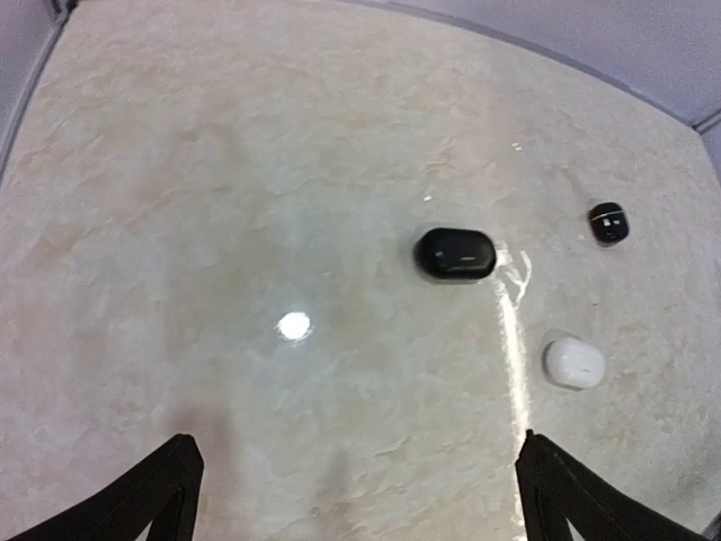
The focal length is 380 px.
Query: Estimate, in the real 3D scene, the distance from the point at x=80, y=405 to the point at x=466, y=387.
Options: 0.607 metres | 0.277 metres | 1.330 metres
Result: 0.277 metres
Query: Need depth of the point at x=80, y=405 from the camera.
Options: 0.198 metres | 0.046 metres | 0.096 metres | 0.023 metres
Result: 0.198 metres
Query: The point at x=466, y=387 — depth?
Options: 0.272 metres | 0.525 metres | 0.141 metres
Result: 0.272 metres
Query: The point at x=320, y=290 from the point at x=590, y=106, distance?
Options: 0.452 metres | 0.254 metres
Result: 0.452 metres
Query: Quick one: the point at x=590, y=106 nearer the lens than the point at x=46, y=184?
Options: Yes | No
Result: No
